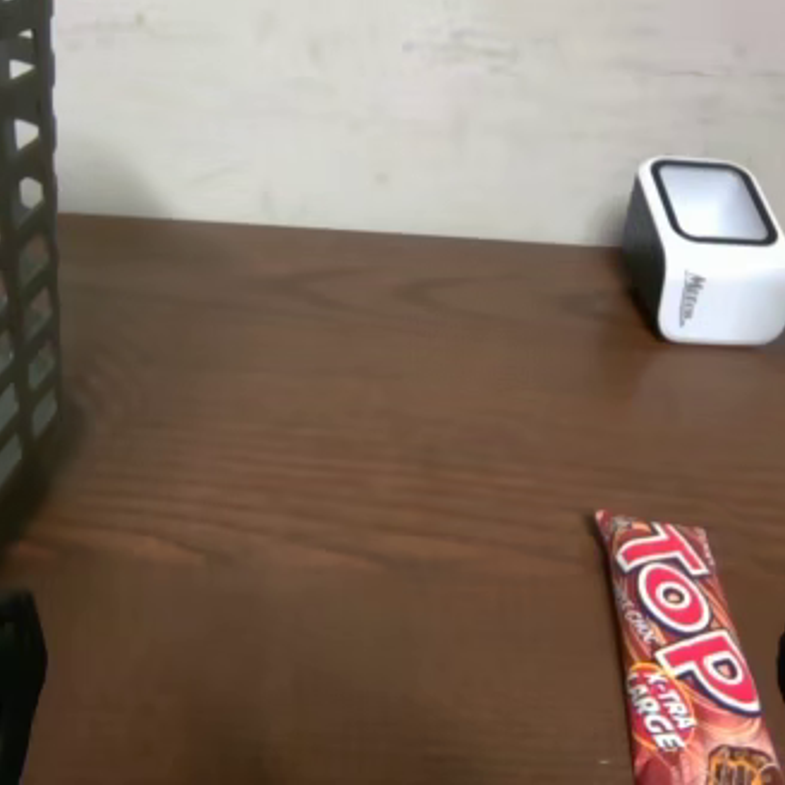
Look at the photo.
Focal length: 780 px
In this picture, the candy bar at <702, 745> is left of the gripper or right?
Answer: Right.
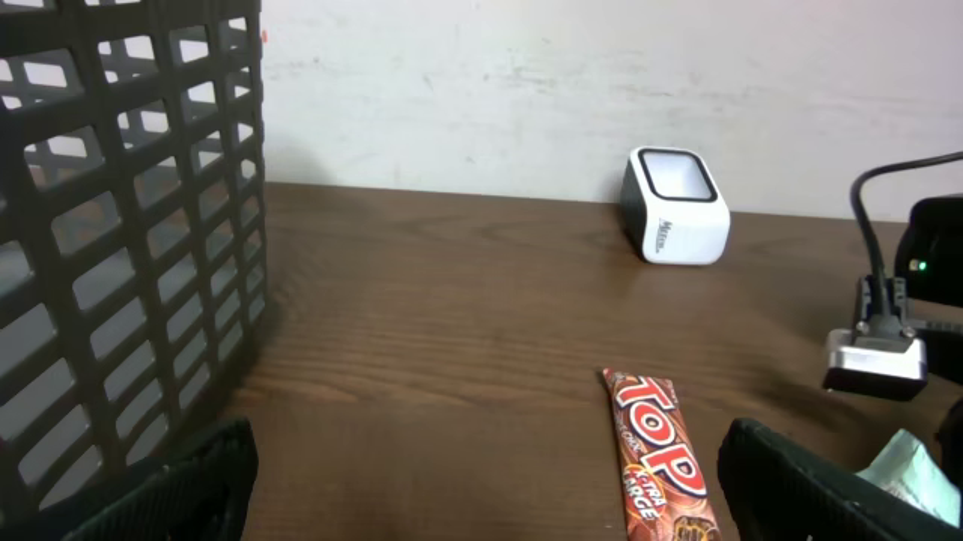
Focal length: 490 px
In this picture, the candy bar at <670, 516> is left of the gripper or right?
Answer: Right.
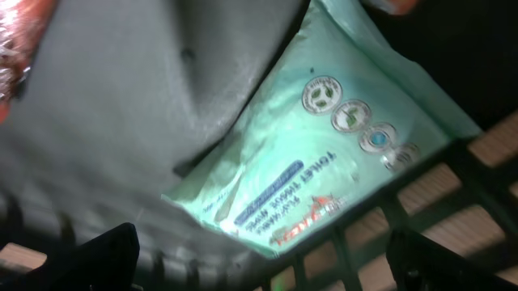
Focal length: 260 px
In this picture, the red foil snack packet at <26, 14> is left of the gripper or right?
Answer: Left.
